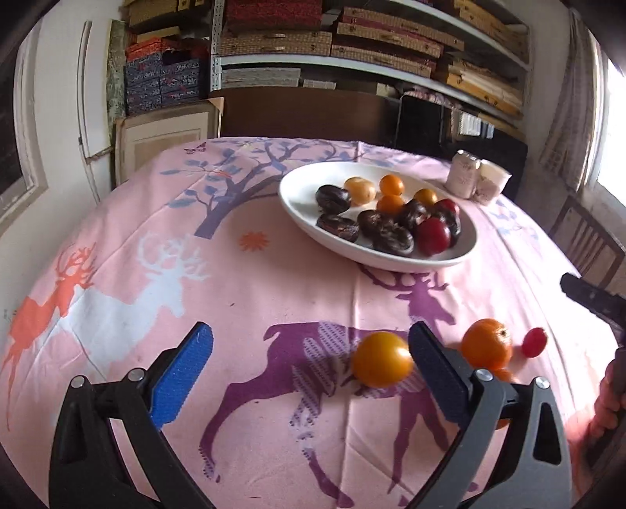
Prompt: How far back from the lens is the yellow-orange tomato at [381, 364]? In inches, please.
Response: ~5.0 in.

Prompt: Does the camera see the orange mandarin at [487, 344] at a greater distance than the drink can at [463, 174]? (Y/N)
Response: N.

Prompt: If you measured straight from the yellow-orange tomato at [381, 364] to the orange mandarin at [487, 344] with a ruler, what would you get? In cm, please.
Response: ~8.3 cm.

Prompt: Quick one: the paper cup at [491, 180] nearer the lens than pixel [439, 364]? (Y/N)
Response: N.

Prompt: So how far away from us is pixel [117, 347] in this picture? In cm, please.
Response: ~13.2 cm.

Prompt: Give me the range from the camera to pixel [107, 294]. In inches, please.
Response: ~6.4 in.

